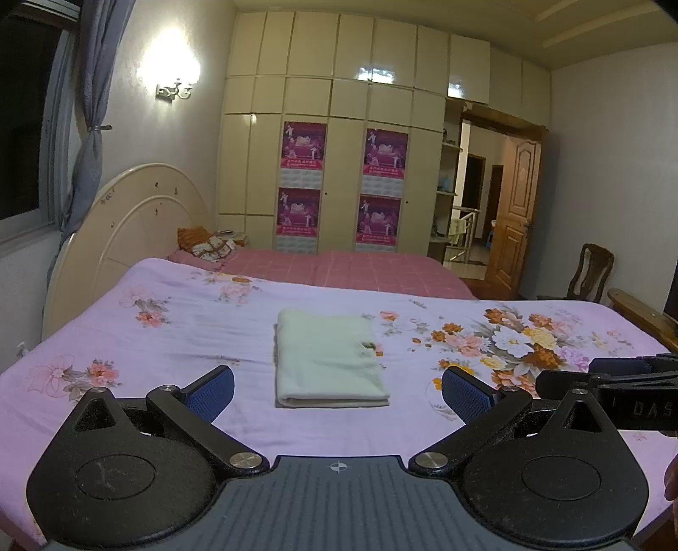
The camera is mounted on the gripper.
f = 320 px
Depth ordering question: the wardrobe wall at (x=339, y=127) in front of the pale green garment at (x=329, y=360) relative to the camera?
no
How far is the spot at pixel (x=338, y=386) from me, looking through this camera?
It's about 51.0 centimeters away.
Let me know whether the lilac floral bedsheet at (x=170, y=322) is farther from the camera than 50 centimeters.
yes
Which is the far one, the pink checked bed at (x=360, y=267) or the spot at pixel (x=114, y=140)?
The pink checked bed at (x=360, y=267) is farther.
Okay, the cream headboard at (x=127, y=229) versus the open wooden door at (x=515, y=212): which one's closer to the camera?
Should be the cream headboard.
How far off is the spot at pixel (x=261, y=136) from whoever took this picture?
Roughly 259.5 centimeters.
